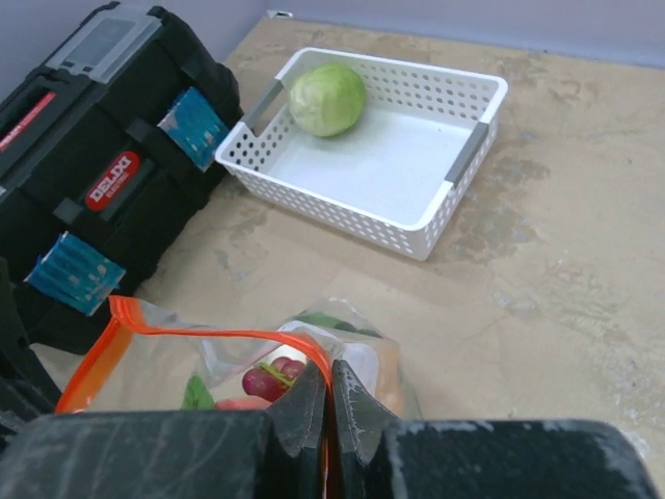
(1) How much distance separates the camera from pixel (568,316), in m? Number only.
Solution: 0.418
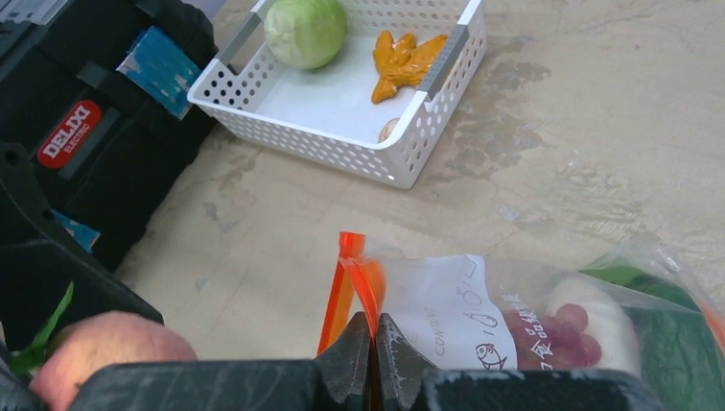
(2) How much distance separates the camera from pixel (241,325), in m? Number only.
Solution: 0.411
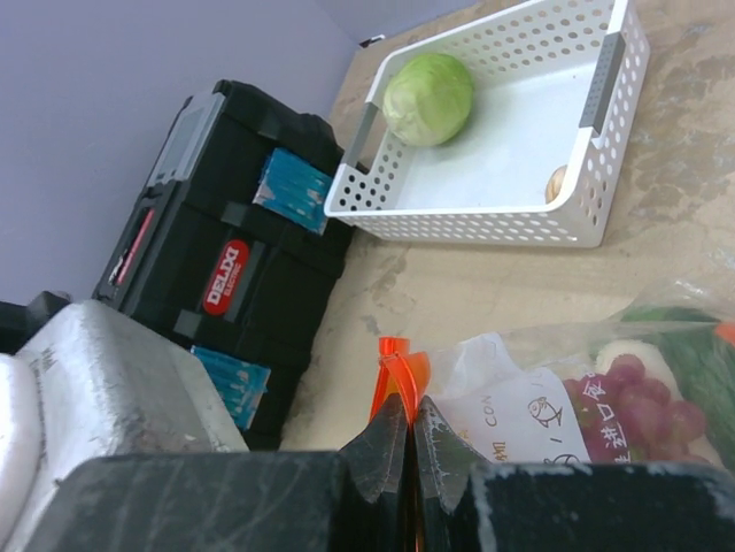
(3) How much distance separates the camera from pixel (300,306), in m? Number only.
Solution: 0.583
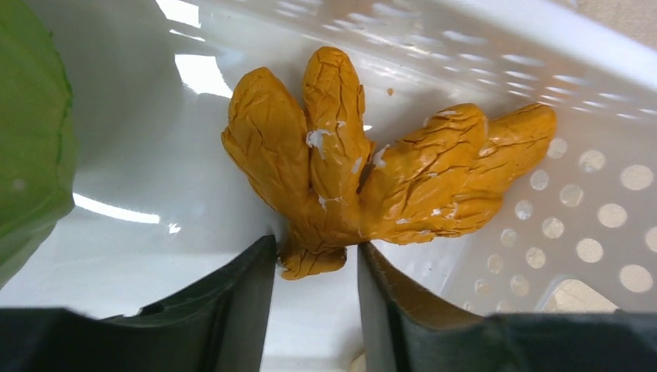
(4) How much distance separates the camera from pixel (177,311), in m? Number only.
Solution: 0.069
